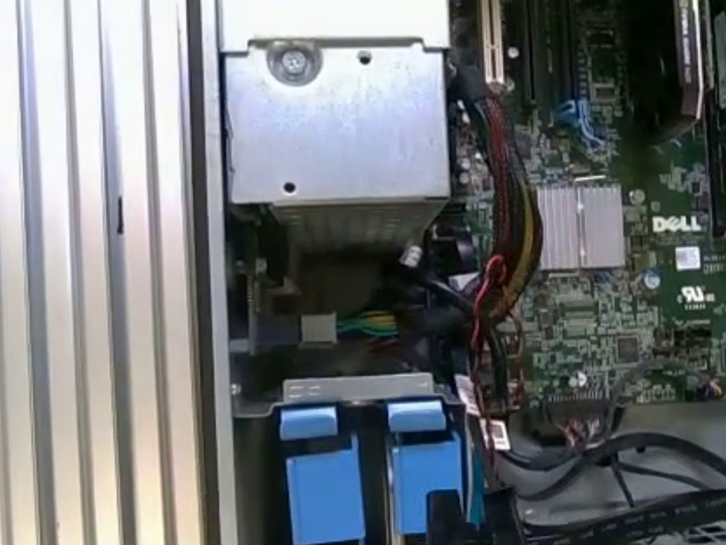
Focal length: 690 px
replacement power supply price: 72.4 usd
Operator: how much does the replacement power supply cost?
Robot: the replacement power supply costs 72.4 usd.
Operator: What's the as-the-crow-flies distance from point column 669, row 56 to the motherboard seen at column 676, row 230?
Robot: Just about 9.5 cm.
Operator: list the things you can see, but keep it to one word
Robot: electronics
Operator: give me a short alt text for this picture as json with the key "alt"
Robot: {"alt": "inside of an open desktop computer with a metal power supply, bundled cables and a circuit board"}
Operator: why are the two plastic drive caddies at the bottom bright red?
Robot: they're actually blue, not red.
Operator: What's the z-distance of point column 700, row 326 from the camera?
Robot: The camera is 34.4 cm from point column 700, row 326.
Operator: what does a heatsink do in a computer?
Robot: draws heat away from chips
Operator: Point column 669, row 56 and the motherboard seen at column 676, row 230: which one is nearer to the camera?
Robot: It's point column 669, row 56.
